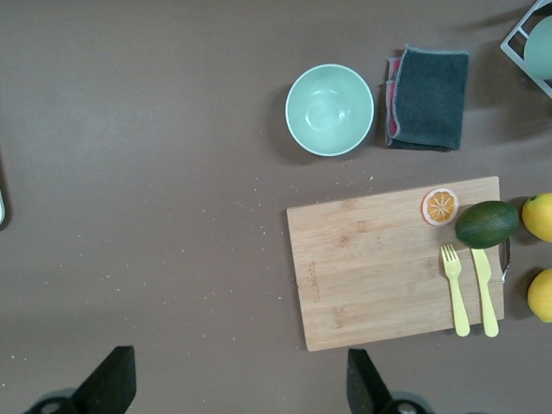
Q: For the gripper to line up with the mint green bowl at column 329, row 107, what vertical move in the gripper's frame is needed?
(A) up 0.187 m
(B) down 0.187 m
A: A
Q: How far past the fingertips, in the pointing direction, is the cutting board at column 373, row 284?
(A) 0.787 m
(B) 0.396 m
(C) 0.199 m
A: B
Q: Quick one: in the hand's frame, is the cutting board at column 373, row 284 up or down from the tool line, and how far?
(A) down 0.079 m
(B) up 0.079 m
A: A
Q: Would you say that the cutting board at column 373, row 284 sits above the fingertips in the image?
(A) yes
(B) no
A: A
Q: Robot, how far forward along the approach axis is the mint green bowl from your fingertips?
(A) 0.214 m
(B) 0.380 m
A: B
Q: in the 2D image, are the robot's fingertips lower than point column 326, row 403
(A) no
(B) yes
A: A
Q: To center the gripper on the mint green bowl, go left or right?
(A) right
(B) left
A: A
